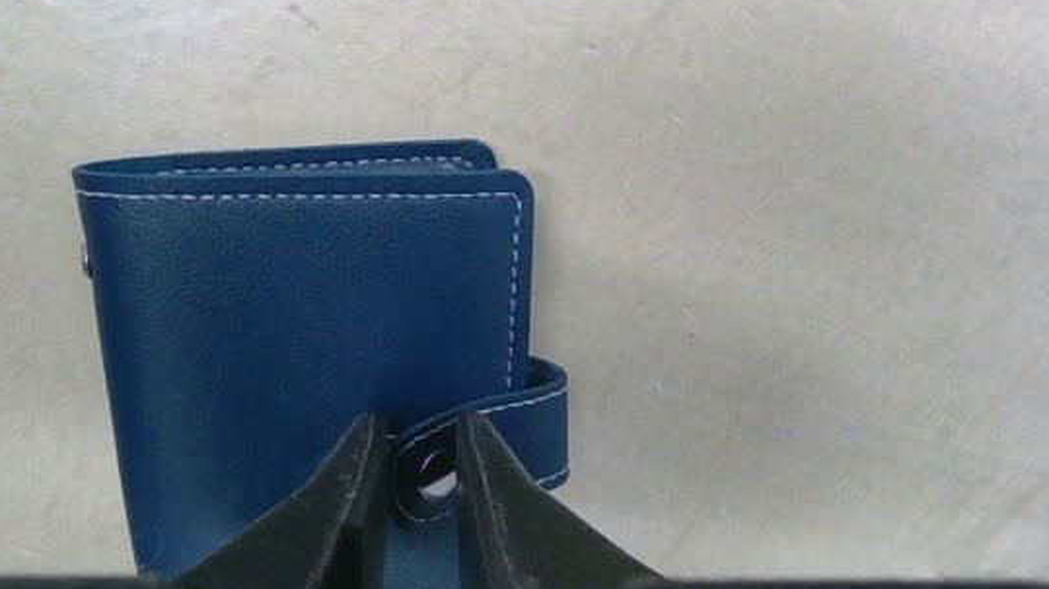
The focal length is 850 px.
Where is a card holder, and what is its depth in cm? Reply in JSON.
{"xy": [308, 273], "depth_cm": 14.6}
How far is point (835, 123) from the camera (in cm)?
15.2
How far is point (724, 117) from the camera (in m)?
0.152
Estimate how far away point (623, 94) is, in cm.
15.0
